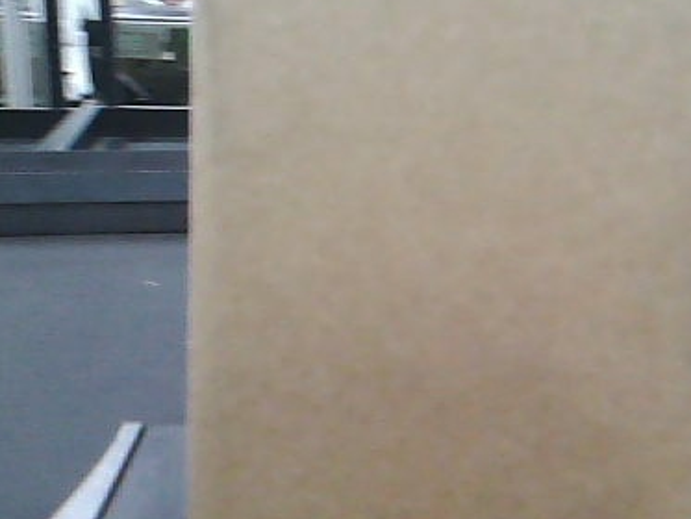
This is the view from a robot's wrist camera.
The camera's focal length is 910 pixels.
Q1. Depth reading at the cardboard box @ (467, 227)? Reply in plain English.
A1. The camera sees the cardboard box @ (467, 227) at a depth of 84mm.

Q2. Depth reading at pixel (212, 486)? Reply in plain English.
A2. The camera sees pixel (212, 486) at a depth of 88mm.

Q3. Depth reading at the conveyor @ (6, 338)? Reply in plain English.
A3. The camera sees the conveyor @ (6, 338) at a depth of 832mm.

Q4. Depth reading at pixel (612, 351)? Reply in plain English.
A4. The camera sees pixel (612, 351) at a depth of 84mm.

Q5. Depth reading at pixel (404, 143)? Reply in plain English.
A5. The camera sees pixel (404, 143) at a depth of 83mm.

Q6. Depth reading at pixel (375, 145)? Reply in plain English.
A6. The camera sees pixel (375, 145) at a depth of 84mm.

